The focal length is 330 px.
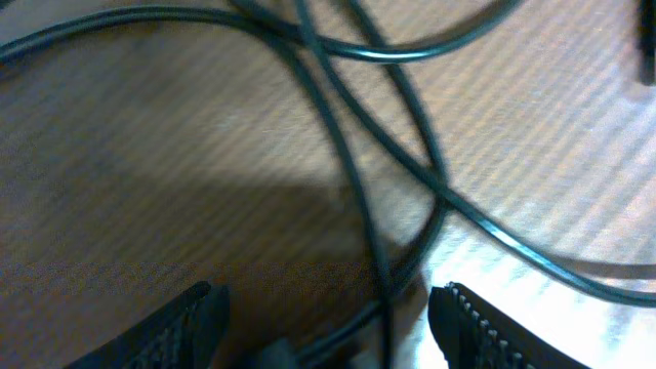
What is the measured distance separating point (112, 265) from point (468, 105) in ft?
0.399

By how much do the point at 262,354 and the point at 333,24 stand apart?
4.10 inches

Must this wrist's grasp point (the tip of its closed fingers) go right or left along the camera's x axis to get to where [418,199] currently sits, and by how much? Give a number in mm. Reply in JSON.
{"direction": "right", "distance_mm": 29}

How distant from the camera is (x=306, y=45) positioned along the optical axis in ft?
0.345

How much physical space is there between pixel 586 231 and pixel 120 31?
0.164 m

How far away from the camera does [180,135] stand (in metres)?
0.101

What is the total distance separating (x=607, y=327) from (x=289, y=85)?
0.131m

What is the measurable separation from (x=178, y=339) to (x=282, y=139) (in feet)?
0.201

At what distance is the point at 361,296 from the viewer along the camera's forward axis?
0.336ft

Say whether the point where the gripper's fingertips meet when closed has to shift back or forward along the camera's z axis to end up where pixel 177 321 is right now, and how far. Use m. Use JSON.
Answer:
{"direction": "back", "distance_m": 0.025}

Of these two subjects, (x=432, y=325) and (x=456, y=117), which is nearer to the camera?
(x=432, y=325)

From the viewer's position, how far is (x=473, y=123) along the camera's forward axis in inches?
4.35

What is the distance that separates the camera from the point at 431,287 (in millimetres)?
105

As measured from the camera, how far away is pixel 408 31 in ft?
0.362

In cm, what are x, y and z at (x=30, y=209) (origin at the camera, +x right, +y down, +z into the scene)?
(-8.7, 0.7, 9.5)

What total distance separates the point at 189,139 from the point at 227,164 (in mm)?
14

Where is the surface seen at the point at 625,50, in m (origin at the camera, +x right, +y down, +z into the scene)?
(0.106, -0.048, 0.118)

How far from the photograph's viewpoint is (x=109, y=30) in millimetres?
101

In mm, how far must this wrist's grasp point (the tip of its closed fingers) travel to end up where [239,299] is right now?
26

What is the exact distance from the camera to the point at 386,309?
103mm

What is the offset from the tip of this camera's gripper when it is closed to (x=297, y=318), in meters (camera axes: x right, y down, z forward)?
(-0.009, 0.006, 0.005)

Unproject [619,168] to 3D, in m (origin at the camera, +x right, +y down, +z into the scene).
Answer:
(0.100, -0.006, 0.114)

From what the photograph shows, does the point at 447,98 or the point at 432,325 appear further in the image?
the point at 447,98

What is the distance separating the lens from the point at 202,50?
0.338 ft
